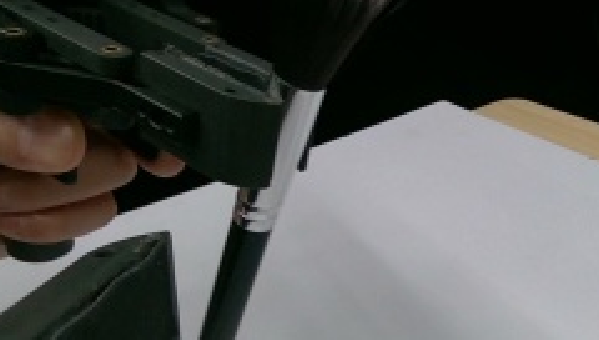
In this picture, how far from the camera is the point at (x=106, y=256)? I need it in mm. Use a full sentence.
From the viewpoint of this photo, the point at (x=106, y=256) is 83 mm away.
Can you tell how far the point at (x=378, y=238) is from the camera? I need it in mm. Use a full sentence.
Measured from the camera, the point at (x=378, y=238) is 377 mm away.
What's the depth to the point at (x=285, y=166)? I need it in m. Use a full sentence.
The point at (x=285, y=166) lies at roughly 0.14 m from the camera.
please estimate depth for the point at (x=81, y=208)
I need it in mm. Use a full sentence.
Relative to the camera, the point at (x=81, y=208) sits at a depth of 219 mm.
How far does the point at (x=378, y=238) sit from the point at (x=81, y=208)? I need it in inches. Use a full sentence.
The point at (x=81, y=208) and the point at (x=378, y=238) are 8 in apart.
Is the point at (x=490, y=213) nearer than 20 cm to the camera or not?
no
